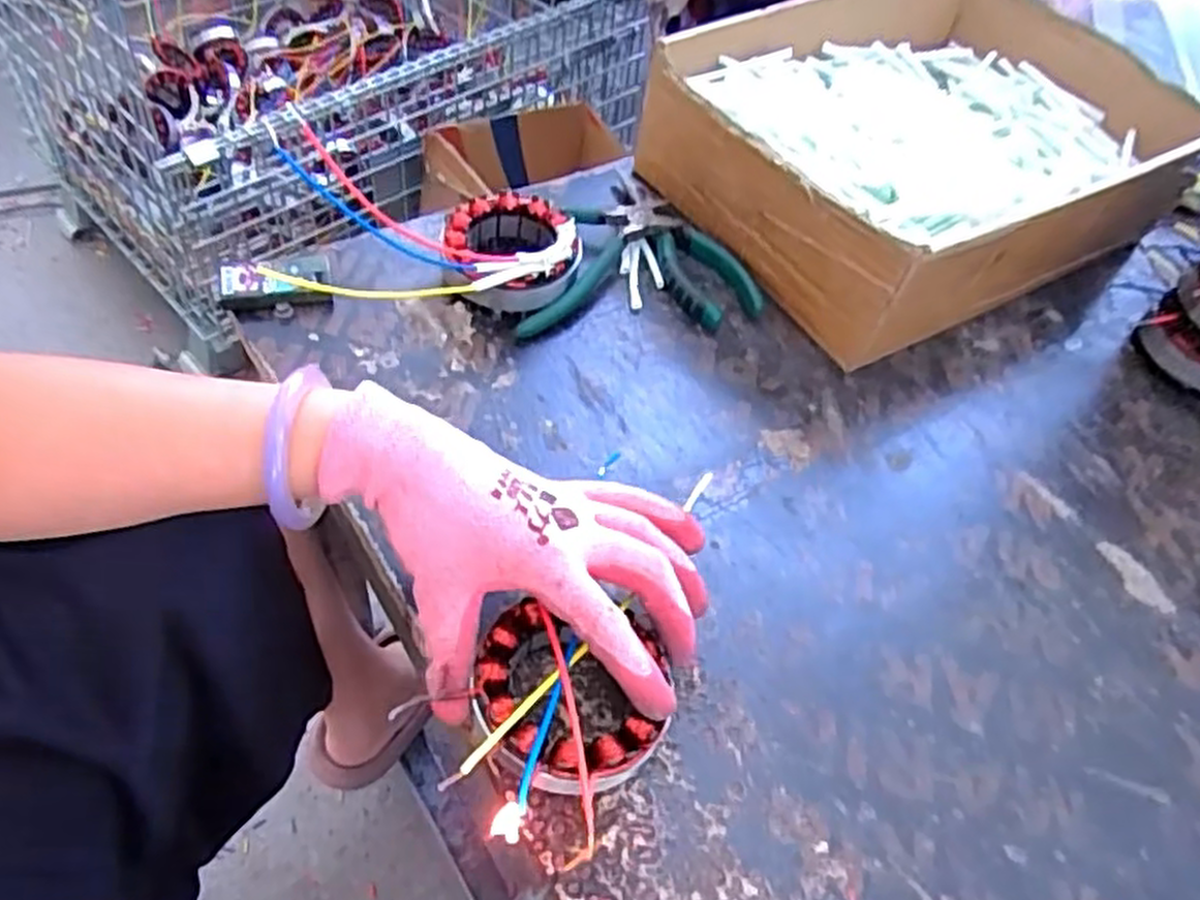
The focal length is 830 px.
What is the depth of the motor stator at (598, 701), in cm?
36.0
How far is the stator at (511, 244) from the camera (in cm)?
53.0
